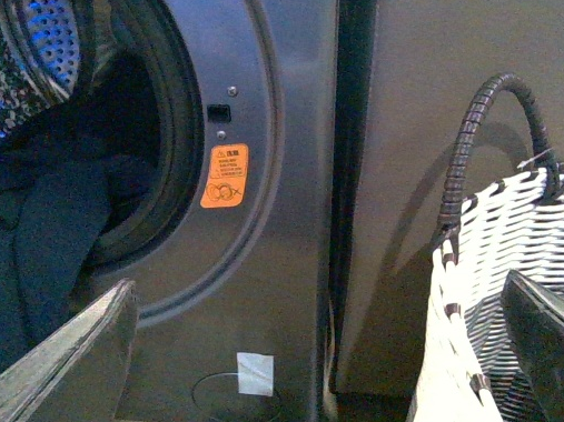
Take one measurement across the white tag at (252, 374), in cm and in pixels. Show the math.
True size ≈ 4.0 cm
Endpoints: (238, 374), (273, 374)
Size in pixels = 273 - 238 = 35 px
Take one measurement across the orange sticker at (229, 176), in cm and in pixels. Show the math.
True size ≈ 3.1 cm
Endpoints: (209, 173), (245, 180)
Size in pixels = √((245 - 209)² + (180 - 173)²) = 37 px
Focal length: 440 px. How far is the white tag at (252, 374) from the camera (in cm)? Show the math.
Distance from the camera = focal length × true size / size in pixels = 440 × 4.0 / 35 = 50.3 cm
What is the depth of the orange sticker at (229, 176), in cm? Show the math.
Distance from the camera = focal length × true size / size in pixels = 440 × 3.1 / 37 = 36.9 cm
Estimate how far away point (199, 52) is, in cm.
32.2
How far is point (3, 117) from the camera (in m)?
0.756
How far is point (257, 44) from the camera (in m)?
0.315
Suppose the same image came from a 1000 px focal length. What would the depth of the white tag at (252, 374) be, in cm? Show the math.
Distance from the camera = focal length × true size / size in pixels = 1000 × 4.0 / 35 = 114.3 cm
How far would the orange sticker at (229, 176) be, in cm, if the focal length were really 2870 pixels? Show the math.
Distance from the camera = focal length × true size / size in pixels = 2870 × 3.1 / 37 = 240.5 cm
